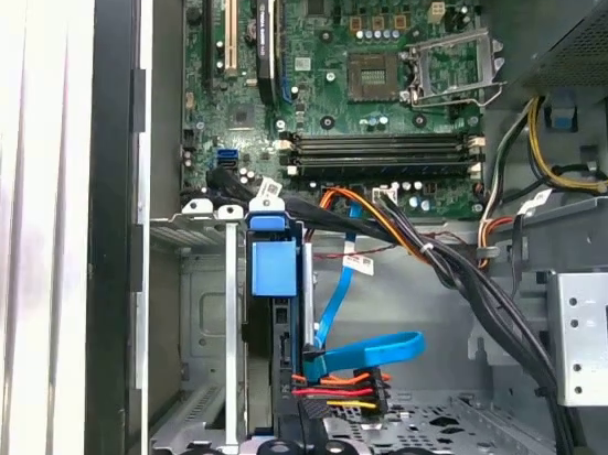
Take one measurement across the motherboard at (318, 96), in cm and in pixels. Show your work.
Real span: about 24.4 cm
Endpoints: (184, 94), (481, 100)
Span in the image = sqrt((481 - 184)^2 + (100 - 94)^2) = 297 px
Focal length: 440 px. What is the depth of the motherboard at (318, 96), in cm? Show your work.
Distance = focal length * real span / span in the image = 440 * 24.4 / 297 = 36.1 cm
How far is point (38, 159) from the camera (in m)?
0.397
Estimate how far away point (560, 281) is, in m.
0.203
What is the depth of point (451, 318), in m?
0.364
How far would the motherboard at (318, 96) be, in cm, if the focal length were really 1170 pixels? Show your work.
Distance = focal length * real span / span in the image = 1170 * 24.4 / 297 = 96.1 cm
